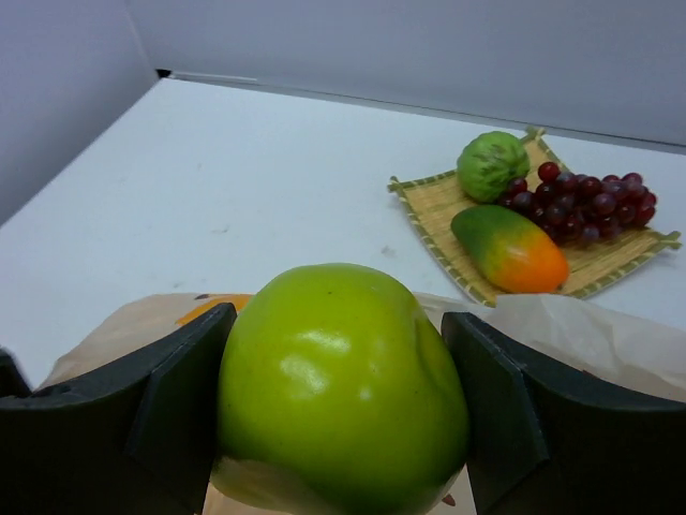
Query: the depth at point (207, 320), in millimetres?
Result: 127 millimetres
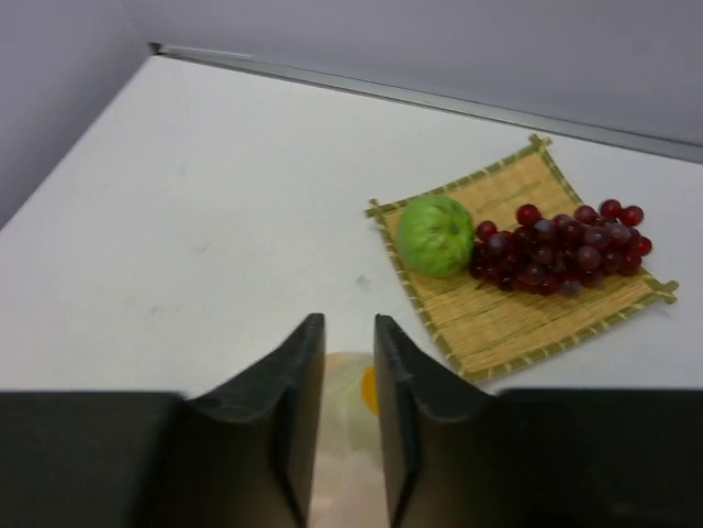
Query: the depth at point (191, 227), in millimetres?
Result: 523 millimetres
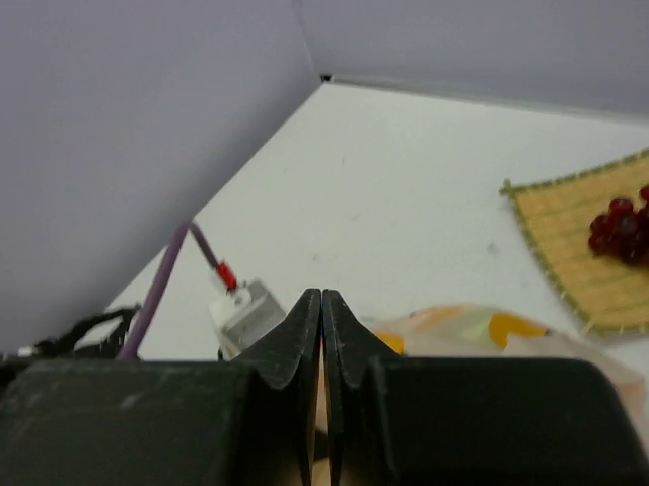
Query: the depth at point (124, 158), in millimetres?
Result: 655 millimetres
